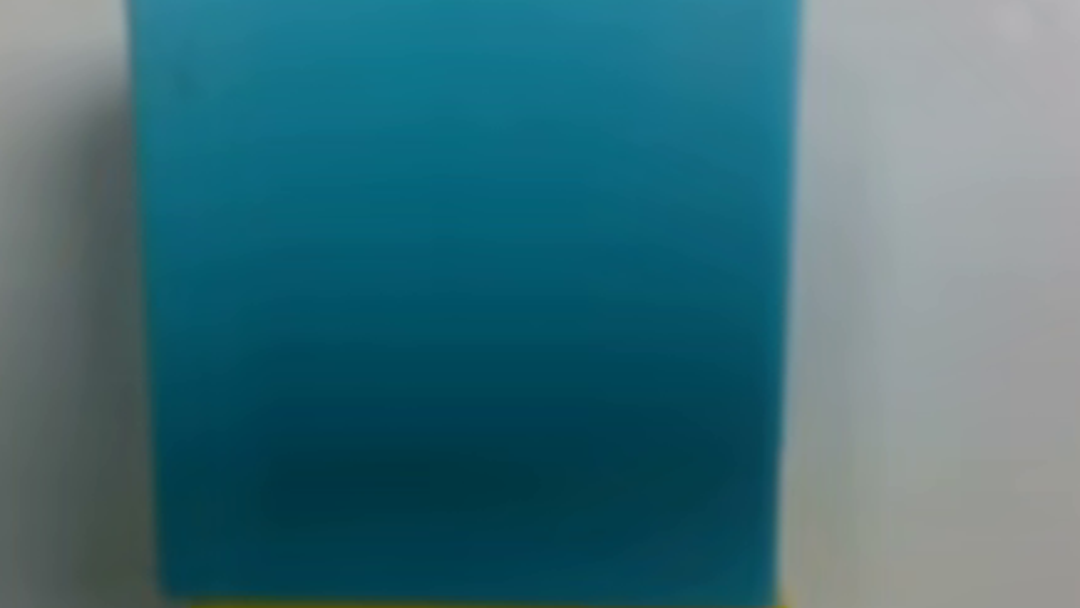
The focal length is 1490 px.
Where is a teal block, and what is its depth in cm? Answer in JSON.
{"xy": [465, 209], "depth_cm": 9.3}
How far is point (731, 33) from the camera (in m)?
0.091
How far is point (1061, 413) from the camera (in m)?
0.137
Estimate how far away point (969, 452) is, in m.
0.138
